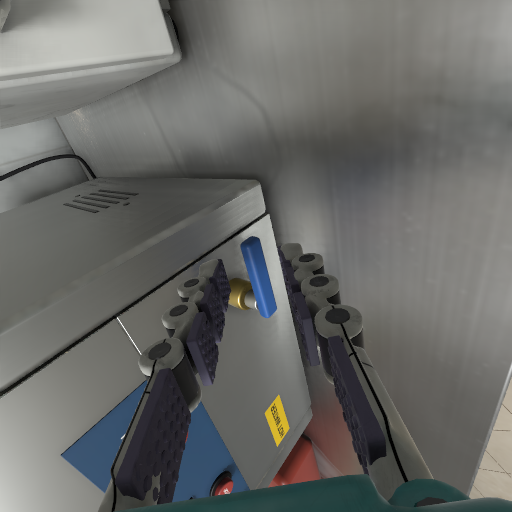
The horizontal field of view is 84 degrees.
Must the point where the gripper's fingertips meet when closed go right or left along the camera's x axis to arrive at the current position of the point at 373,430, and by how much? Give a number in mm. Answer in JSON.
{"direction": "right", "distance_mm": 25}

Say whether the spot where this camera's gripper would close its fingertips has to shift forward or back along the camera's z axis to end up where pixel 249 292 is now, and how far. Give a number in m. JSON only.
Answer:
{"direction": "forward", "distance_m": 0.057}

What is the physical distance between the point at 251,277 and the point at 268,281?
1.3cm

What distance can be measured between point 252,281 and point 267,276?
0.035 feet

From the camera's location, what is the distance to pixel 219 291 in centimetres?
14.5

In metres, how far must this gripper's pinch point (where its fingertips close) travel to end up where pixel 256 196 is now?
0.097

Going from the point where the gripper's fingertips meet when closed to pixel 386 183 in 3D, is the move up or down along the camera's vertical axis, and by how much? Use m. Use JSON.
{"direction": "up", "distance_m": 0.059}

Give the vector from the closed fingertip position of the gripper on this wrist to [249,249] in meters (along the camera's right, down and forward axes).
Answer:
(-0.003, -0.019, 0.022)

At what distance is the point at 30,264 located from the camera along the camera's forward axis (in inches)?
6.96

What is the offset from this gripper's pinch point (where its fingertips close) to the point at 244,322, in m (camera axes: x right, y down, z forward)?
(-0.009, 0.042, 0.094)

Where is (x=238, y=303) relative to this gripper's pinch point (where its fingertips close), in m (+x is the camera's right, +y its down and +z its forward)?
(-0.012, 0.020, 0.058)

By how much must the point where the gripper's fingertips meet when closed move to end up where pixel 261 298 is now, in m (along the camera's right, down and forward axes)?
(0.005, 0.014, 0.041)

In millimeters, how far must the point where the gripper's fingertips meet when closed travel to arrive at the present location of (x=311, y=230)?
102

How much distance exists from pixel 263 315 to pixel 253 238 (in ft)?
0.193

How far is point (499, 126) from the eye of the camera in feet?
0.415

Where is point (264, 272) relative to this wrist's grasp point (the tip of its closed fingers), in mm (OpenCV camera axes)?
(7, -4, 36)

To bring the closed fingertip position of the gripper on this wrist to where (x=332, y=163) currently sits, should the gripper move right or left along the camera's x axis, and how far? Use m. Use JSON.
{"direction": "right", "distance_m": 0.052}

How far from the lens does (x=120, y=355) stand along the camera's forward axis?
165 millimetres

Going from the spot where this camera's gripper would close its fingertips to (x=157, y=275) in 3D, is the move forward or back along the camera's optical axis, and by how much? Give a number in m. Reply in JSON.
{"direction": "forward", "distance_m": 0.024}

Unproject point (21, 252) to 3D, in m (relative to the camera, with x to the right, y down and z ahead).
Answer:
(-0.168, -0.002, 0.202)
